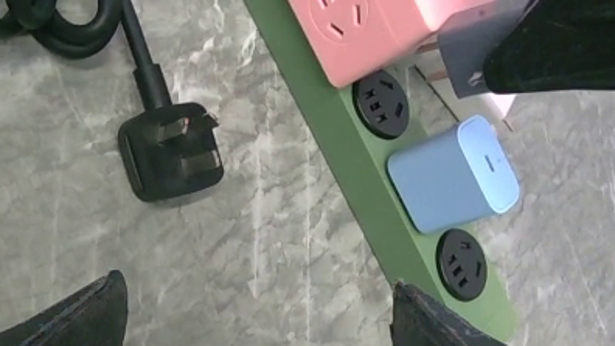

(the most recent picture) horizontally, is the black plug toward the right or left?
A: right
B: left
B
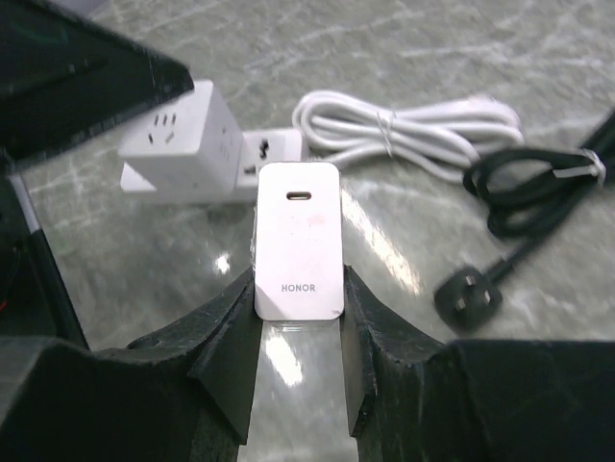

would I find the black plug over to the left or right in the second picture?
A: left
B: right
B
